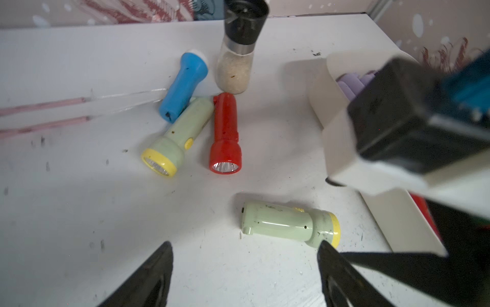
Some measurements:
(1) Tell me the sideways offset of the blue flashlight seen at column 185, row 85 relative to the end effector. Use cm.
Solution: 8.9 cm left or so.
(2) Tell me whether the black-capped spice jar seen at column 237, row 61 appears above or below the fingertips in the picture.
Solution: In the picture, the black-capped spice jar seen at column 237, row 61 is above the fingertips.
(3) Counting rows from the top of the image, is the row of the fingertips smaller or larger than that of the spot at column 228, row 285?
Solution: The row number is smaller for the fingertips.
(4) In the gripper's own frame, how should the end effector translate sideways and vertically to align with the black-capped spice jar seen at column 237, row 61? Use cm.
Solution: Move 1.0 cm left and 8.2 cm up.
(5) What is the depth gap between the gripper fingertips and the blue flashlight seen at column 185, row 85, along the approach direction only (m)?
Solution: About 0.214 m, forward only.
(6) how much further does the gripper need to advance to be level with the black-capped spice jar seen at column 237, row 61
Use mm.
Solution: 235 mm ahead.
